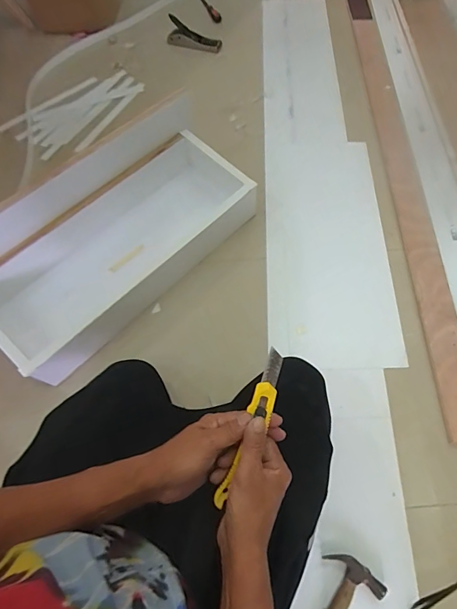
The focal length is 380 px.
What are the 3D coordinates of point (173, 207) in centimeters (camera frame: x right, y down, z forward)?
(-13.5, -26.1, 103.8)

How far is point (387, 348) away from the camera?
0.829 metres

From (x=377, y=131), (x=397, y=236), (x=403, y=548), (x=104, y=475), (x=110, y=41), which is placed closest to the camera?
(x=104, y=475)

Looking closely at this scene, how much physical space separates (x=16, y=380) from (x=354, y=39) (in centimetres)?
153.3

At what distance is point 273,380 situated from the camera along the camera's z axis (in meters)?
0.445

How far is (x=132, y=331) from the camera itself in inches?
36.52

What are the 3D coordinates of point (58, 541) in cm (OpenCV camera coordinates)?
(-15.3, 21.9, 37.8)

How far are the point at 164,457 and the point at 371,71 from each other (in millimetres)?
1409

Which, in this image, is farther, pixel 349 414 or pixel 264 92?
pixel 264 92

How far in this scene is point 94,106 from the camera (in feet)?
4.282

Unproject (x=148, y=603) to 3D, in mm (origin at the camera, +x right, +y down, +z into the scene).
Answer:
(-65, 256, 338)

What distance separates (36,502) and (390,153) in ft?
3.937

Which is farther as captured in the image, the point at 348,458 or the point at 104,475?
the point at 348,458

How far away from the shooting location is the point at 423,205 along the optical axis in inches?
39.02

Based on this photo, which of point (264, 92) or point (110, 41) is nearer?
point (264, 92)

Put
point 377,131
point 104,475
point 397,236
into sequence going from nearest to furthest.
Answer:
1. point 104,475
2. point 397,236
3. point 377,131

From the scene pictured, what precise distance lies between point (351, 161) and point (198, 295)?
0.612m

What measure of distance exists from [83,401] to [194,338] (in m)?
0.312

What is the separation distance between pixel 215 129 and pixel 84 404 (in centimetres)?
92.5

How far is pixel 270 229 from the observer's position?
1023 mm

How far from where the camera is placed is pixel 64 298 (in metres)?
0.956

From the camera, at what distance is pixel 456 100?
1.199 m

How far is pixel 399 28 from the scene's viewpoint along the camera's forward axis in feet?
4.438
